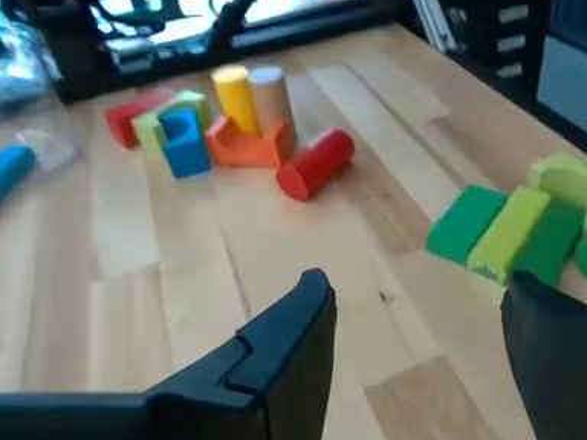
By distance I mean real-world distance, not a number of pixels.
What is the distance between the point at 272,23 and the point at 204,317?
0.419 metres

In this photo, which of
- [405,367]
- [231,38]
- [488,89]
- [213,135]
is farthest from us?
[231,38]

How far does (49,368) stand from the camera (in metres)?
0.298

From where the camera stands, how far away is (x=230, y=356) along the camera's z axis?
7.0cm

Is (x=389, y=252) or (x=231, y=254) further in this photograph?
(x=231, y=254)

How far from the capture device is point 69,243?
15.01 inches

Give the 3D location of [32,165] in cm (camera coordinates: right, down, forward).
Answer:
(-22.0, -4.7, 46.2)

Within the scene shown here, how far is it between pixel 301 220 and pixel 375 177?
6.8 cm

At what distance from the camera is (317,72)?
0.532 metres

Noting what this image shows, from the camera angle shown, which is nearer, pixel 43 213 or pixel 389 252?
pixel 389 252

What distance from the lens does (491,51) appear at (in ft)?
2.140

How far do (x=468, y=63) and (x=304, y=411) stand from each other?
0.491 metres

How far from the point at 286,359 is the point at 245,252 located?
27.2cm

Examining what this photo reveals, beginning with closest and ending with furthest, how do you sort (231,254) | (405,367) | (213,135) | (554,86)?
(405,367), (231,254), (213,135), (554,86)

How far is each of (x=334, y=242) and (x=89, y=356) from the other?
0.156 metres

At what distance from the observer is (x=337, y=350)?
0.267 metres

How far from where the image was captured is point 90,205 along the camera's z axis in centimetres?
41.4

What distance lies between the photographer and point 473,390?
0.762 feet

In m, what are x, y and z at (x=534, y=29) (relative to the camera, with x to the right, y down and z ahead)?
(0.337, -0.268, 0.645)

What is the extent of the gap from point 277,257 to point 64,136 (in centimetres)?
25.8

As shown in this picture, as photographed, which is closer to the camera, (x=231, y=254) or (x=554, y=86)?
(x=231, y=254)

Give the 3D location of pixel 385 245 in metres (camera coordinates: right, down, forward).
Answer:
(0.061, 0.016, 0.318)

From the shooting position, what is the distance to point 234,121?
0.425 metres
